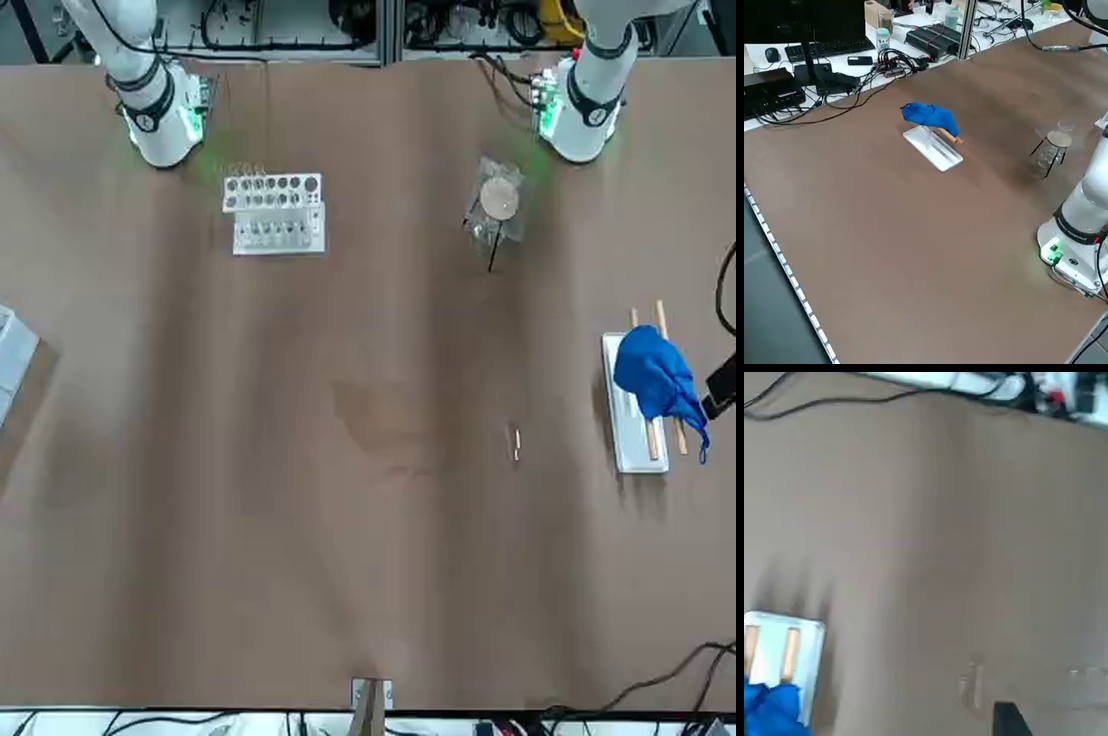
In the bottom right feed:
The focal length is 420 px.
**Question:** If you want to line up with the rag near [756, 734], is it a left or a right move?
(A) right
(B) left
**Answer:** B

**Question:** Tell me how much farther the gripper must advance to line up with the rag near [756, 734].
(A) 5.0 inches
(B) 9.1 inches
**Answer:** B

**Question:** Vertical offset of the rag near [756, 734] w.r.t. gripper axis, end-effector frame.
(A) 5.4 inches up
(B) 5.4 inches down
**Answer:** B

